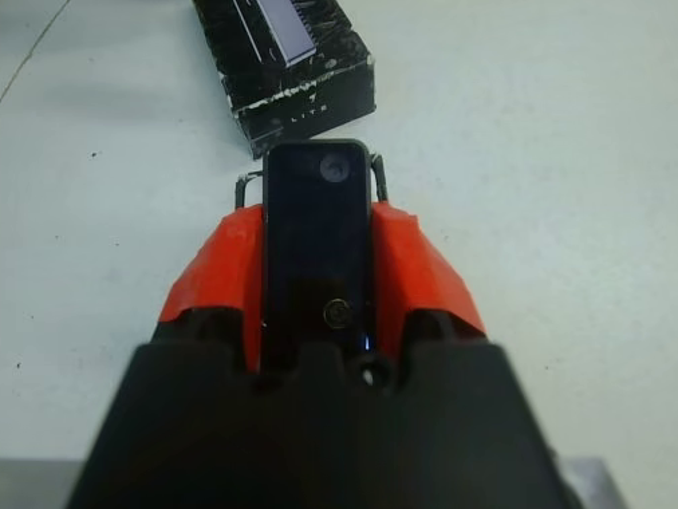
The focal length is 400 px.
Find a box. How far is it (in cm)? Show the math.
Pixel: (294, 63)
Endpoints: (214, 56), (340, 7)
Size in the image = sqrt((340 - 214)^2 + (56 - 7)^2) = 135 px
True size: about 5.0 cm
Depth = focal length * true size / size in the image = 400 * 5.0 / 135 = 14.8 cm
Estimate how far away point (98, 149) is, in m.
0.174
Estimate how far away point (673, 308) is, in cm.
11.2
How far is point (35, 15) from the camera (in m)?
0.227
